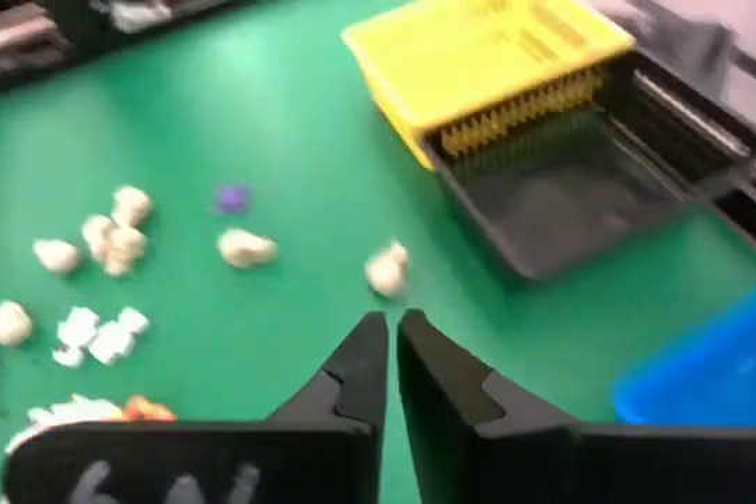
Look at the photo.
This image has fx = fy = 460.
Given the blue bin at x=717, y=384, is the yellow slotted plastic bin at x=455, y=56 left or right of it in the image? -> left
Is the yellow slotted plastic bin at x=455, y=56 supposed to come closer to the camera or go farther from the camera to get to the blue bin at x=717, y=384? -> closer
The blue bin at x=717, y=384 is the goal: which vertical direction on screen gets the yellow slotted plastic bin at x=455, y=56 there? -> down
